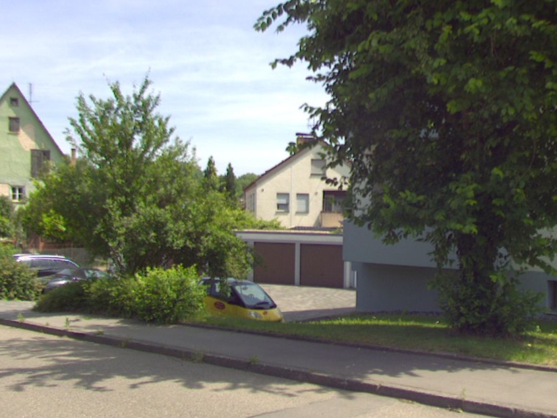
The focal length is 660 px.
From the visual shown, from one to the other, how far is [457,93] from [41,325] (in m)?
8.07

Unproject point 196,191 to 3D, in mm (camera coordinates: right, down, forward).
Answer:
(-1824, -375, 14969)

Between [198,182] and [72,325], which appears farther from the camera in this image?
[198,182]

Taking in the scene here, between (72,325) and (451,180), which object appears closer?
(451,180)

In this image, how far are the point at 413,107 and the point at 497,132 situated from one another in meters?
2.24

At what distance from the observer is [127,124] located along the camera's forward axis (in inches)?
543

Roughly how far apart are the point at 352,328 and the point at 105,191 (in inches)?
278

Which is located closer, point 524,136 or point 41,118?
point 524,136

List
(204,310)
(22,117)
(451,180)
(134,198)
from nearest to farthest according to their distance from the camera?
(451,180)
(204,310)
(134,198)
(22,117)

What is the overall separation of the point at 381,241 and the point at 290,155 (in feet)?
116

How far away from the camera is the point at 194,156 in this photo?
15.7 meters

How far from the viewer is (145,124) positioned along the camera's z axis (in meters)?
15.1

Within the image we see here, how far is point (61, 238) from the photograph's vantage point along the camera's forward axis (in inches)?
1895

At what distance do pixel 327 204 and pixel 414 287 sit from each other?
36.8 meters

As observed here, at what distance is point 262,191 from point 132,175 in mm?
34481

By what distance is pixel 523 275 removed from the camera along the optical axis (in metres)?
8.54

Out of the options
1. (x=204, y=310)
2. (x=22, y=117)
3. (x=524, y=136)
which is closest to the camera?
(x=524, y=136)

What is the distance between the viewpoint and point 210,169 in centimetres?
1470

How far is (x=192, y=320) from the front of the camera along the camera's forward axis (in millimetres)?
10982

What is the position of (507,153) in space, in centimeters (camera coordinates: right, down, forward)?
(301, -70, 851)

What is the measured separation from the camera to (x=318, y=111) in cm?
1001

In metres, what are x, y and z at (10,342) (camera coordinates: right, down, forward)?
(-3.81, 1.86, 9.60)

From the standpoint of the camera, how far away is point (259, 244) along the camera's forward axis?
1648cm
